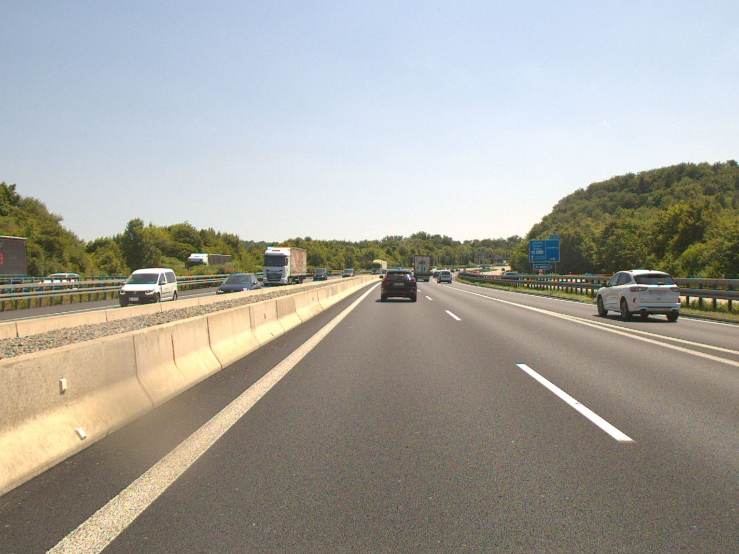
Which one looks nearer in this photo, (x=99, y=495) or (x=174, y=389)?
(x=99, y=495)

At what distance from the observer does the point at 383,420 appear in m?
8.19

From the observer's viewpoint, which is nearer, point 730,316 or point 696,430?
point 696,430

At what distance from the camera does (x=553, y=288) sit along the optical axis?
56.7 meters

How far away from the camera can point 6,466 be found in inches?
218

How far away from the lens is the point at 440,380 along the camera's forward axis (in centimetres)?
1121

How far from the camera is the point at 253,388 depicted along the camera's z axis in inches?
409

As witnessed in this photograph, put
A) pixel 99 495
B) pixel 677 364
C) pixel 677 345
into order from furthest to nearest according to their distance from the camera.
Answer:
pixel 677 345
pixel 677 364
pixel 99 495

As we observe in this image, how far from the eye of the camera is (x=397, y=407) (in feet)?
29.6

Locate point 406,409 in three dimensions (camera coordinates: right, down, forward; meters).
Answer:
(0.41, 1.42, 8.76)

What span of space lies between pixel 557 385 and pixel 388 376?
100 inches

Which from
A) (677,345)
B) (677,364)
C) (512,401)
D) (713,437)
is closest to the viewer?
(713,437)

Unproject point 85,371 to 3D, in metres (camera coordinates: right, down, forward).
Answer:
(-2.56, 0.81, 7.20)

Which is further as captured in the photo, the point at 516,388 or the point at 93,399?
the point at 516,388

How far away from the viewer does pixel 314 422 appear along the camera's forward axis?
26.4ft

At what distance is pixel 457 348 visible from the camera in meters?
16.0

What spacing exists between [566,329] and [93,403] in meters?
16.0

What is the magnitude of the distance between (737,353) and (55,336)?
1242 cm

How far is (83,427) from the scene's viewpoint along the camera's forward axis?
6.89 metres

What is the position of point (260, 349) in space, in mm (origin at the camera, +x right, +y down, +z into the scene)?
(-2107, 1341, 15338)

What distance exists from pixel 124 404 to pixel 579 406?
5.03m

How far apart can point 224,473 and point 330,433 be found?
65.6 inches

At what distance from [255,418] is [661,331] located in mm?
15553
